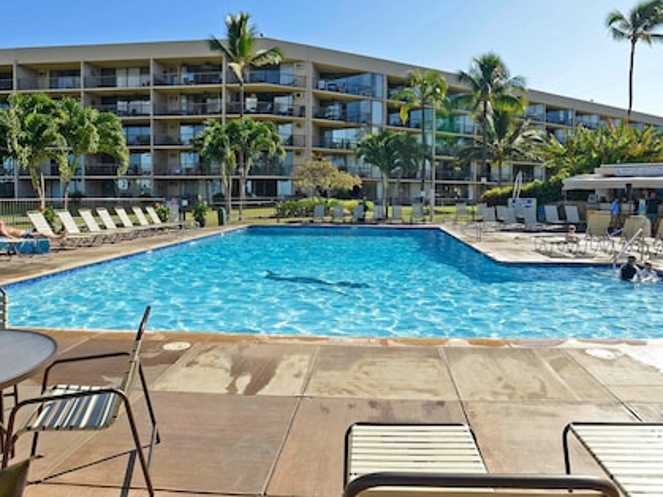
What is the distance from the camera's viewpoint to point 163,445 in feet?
10.8

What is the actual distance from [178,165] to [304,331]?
33.3 m

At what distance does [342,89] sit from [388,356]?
36.9 meters

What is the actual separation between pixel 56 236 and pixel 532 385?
14.0 metres

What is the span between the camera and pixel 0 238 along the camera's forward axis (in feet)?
42.0

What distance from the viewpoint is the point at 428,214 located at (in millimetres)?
28237

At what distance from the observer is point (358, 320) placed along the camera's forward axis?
8575 millimetres

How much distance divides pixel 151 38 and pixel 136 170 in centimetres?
955

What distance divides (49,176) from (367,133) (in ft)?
77.8

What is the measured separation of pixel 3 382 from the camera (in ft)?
7.68

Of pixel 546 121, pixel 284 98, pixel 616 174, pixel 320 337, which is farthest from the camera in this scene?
pixel 546 121

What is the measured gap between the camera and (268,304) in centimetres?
960

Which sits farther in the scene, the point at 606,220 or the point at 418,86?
the point at 418,86

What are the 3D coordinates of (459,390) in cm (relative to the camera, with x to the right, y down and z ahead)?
(103, 112, 411)

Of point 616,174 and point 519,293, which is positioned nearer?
point 519,293

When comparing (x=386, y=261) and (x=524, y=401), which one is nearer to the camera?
(x=524, y=401)

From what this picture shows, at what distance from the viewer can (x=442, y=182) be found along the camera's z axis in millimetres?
42236

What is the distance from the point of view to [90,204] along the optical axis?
29.3m

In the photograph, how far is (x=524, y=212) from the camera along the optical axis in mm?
21815

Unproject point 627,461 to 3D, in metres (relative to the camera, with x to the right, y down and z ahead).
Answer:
(1.21, 0.87, 2.09)

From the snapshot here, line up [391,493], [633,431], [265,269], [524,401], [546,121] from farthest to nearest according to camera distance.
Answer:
[546,121] > [265,269] > [524,401] > [633,431] > [391,493]

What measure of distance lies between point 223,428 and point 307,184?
25055 millimetres

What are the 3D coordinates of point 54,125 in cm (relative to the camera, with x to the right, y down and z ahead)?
(-1112, -498, 2092)
